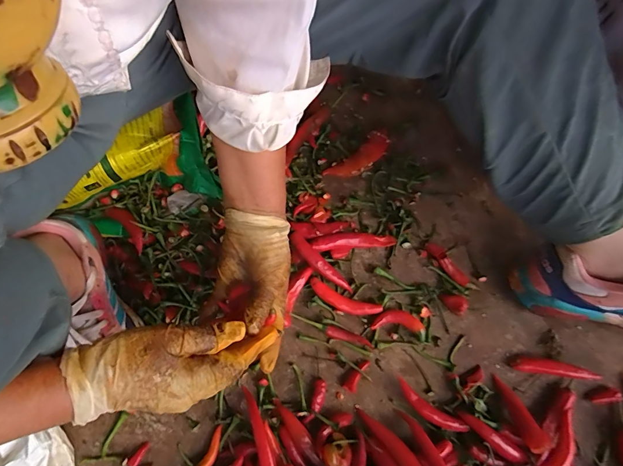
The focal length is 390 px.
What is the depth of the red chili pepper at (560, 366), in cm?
45.5
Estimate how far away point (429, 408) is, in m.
0.441
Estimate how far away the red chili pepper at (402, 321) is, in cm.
47.4
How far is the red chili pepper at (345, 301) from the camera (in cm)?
48.5
